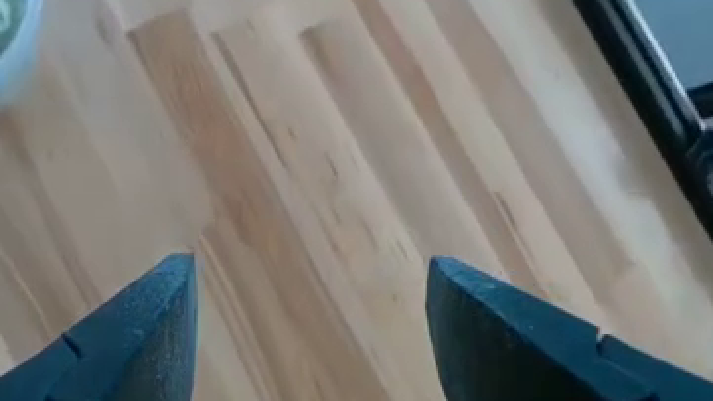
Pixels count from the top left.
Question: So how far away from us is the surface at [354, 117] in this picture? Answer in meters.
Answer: 0.390

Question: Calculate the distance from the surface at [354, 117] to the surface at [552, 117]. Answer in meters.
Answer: 0.135

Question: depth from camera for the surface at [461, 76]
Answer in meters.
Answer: 0.417

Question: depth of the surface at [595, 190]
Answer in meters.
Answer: 0.441

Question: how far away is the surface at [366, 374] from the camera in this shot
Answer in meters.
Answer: 0.376

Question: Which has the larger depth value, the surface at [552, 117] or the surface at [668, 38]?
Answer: surface at [668, 38]

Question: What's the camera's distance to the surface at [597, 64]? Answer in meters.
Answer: 0.452

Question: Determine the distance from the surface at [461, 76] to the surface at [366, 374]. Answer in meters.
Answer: 0.193

